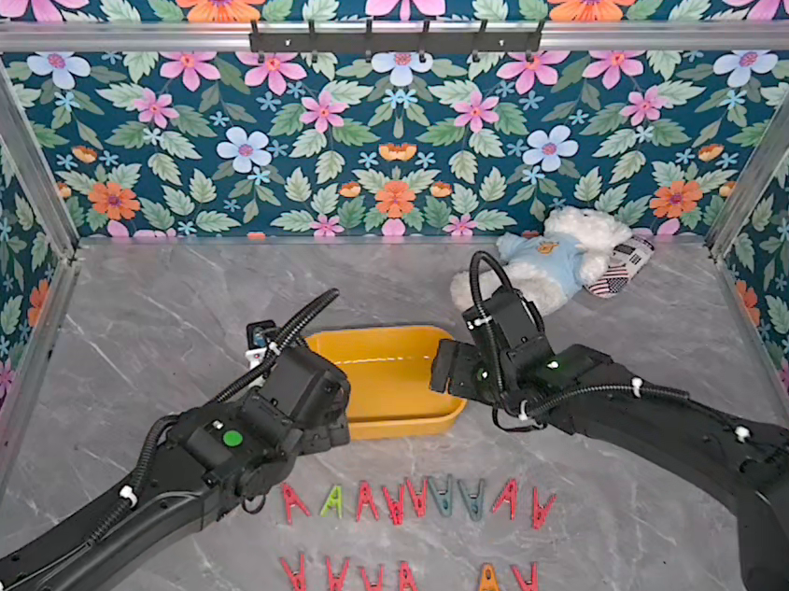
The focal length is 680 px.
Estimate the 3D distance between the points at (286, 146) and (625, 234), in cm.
57.1
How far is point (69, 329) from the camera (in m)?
1.107
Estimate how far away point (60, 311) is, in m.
1.155
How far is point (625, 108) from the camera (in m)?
1.062
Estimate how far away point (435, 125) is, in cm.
108.6
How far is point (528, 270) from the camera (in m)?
1.094
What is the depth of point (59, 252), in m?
1.247
